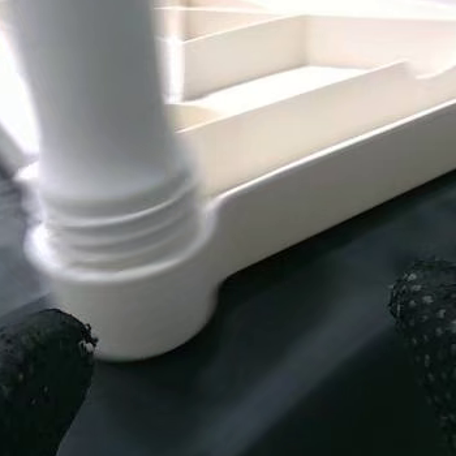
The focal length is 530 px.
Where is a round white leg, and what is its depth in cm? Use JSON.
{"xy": [120, 239], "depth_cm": 12.7}
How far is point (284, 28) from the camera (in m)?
0.325
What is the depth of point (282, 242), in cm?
18.2
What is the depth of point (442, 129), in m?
0.202
